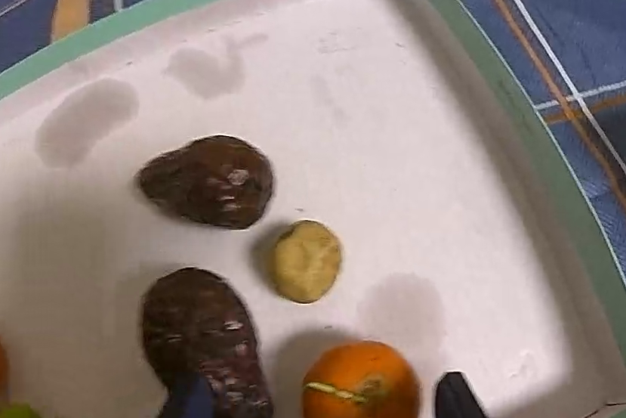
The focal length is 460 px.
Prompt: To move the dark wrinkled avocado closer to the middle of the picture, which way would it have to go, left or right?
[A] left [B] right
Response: [B]

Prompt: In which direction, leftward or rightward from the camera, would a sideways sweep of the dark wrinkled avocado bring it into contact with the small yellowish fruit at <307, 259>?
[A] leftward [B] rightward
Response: [B]

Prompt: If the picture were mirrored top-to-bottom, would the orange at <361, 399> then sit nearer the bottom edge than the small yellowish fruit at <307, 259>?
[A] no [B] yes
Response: [A]

